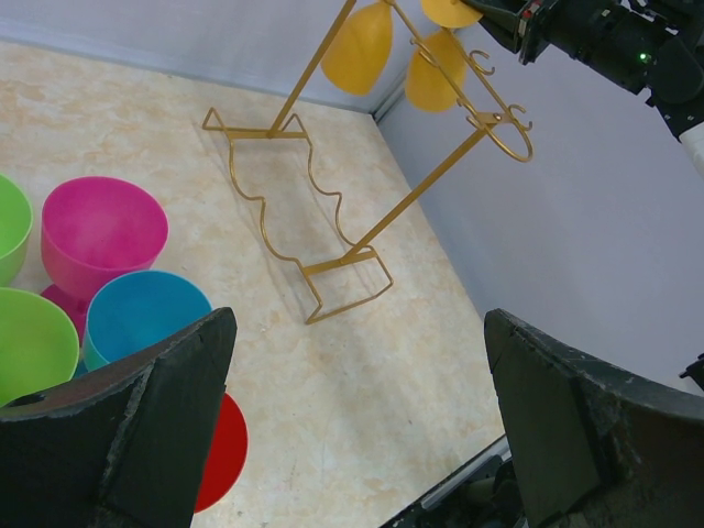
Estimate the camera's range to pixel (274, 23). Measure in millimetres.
713 mm

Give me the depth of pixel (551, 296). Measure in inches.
30.7 in

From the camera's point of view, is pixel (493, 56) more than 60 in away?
No

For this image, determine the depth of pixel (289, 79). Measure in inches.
32.8 in

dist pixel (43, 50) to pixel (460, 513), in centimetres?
80.9 cm

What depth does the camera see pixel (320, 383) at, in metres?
0.548 m

